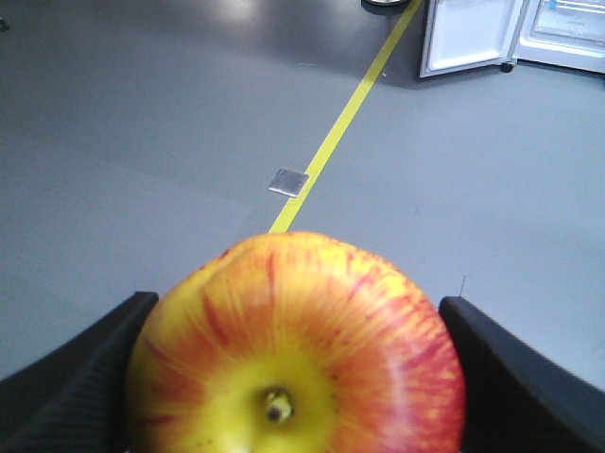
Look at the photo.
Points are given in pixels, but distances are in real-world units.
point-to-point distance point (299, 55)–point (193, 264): 4 ft.
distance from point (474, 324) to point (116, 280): 5 ft.
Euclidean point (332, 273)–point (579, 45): 7 ft.
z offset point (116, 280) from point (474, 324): 5 ft.
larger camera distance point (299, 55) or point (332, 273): Point (299, 55).
